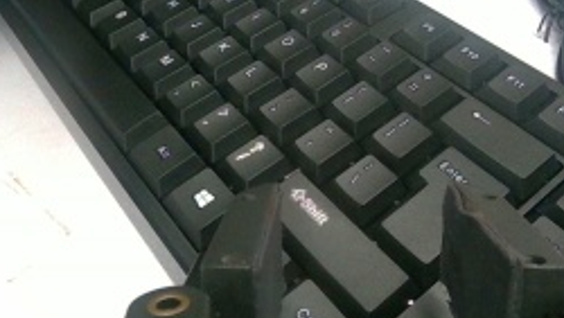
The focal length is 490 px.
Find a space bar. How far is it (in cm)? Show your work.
Position in the image: (122, 107)
Endpoints: (68, 77), (104, 49)
Size in pixels = √((104 − 68)² + (77 − 49)²) = 46 px
Real size ≈ 1.7 cm
Distance from the camera = focal length × real size / size in pixels = 490 × 1.7 / 46 = 18.1 cm
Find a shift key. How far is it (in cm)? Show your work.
Position in the image: (357, 276)
Endpoints: (311, 276), (358, 230)
Size in pixels = √((358 − 311)² + (276 − 230)²) = 66 px
Real size ≈ 1.7 cm
Distance from the camera = focal length × real size / size in pixels = 490 × 1.7 / 66 = 12.6 cm
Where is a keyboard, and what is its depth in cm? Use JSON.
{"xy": [249, 66], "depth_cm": 16.9}
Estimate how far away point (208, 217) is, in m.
0.14
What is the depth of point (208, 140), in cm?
15.2
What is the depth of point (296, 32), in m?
0.18
